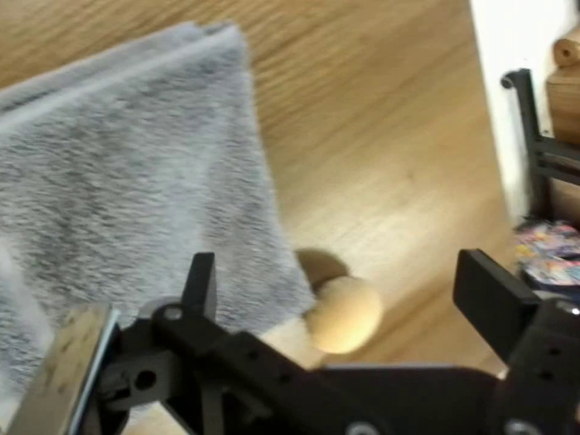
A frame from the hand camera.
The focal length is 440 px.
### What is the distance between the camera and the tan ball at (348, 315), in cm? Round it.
Depth: 28cm.

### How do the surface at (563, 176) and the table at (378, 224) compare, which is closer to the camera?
The table at (378, 224) is the nearer one.

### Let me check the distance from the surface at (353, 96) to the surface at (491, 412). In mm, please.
Around 193mm, point to point.

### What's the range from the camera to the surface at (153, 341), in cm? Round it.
11cm from the camera.

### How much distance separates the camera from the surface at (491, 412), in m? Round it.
Its depth is about 0.09m.

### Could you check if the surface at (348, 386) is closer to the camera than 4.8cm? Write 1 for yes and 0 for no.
0

